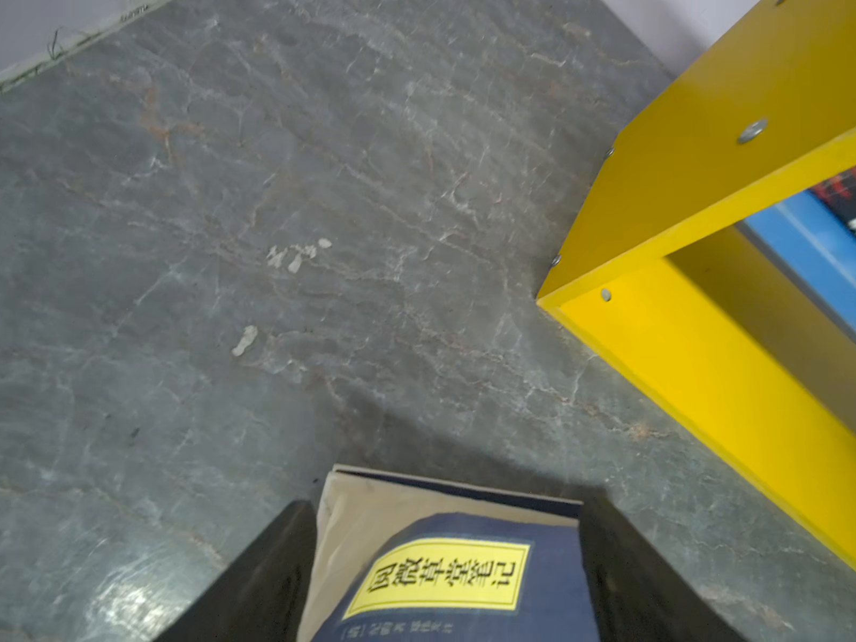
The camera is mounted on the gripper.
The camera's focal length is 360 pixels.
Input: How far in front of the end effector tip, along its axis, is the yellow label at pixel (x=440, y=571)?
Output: That'd be 3.7 cm.
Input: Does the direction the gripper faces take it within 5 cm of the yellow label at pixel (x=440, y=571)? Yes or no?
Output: no
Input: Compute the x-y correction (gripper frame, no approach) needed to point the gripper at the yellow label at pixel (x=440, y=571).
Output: Move 0.1 cm right and 8.4 cm down.
